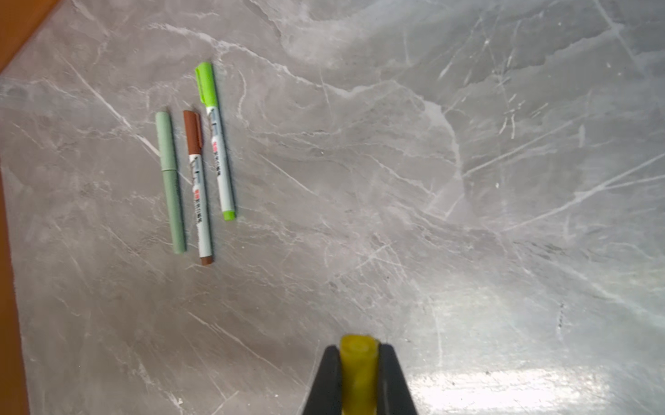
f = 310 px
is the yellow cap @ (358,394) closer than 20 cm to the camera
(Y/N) Y
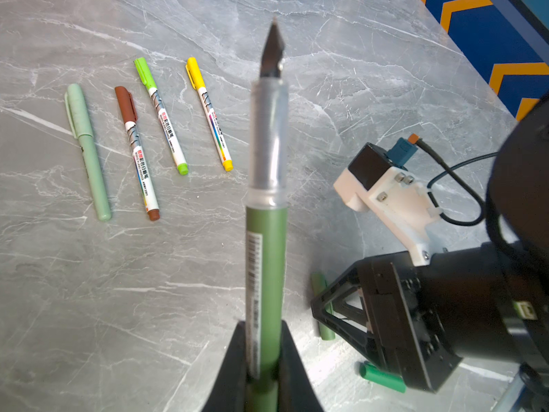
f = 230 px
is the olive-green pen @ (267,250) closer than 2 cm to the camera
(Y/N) N
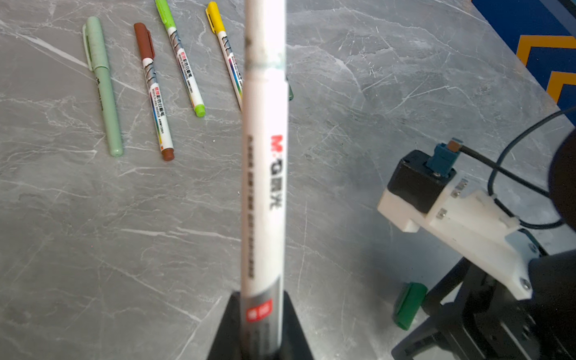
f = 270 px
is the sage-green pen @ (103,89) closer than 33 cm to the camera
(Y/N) Y
